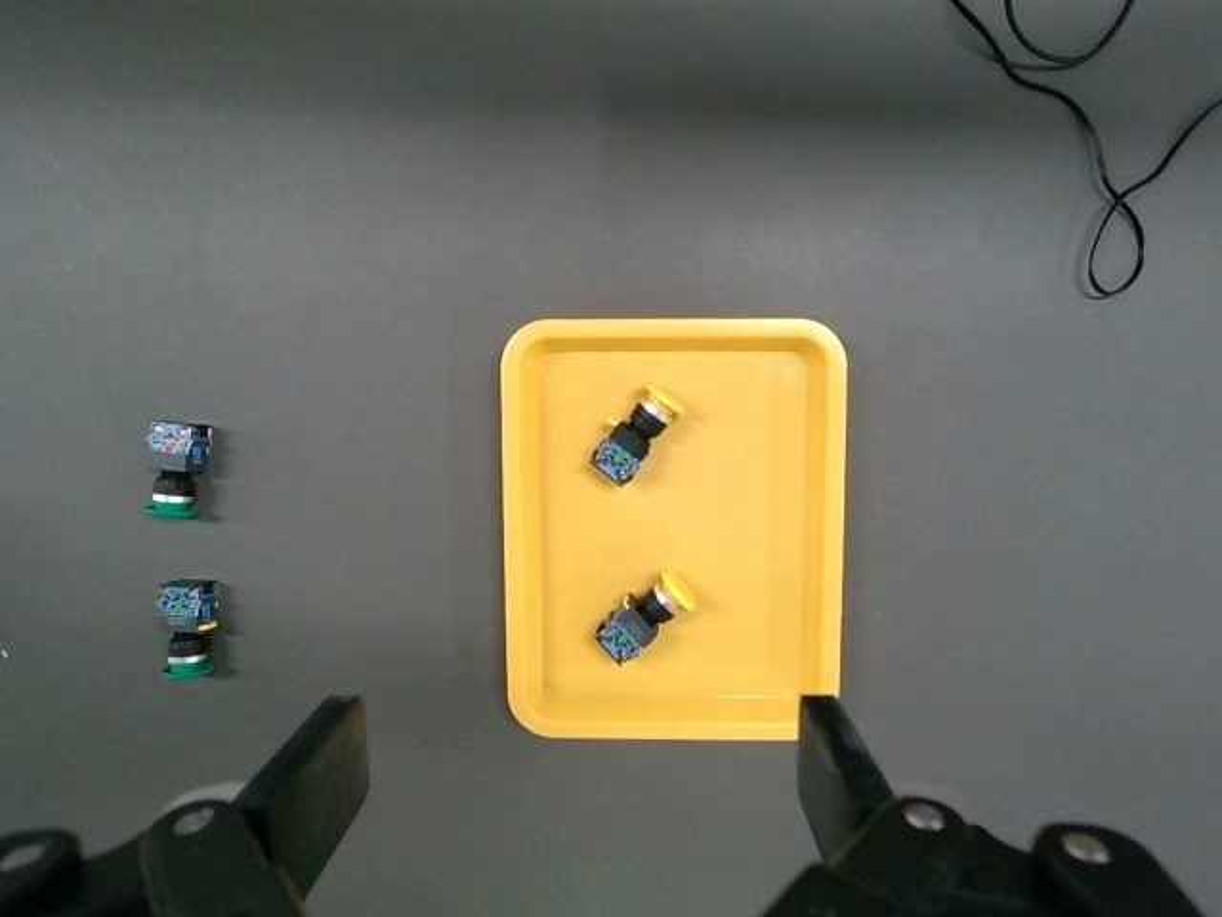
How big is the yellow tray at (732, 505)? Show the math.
Physical size ≈ 33.4 cm
Edge pixels: (673, 319), (673, 738)
Apparent size = 738 - 319 = 419 px
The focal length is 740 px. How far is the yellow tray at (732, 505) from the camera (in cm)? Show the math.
Distance = focal length * physical size / apparent size = 740 * 33.4 / 419 = 59.0 cm
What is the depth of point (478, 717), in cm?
62.9
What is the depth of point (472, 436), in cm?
60.7
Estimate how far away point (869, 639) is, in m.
0.61
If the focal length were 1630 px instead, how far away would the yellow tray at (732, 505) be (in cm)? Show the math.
Distance = focal length * physical size / apparent size = 1630 * 33.4 / 419 = 129.9 cm
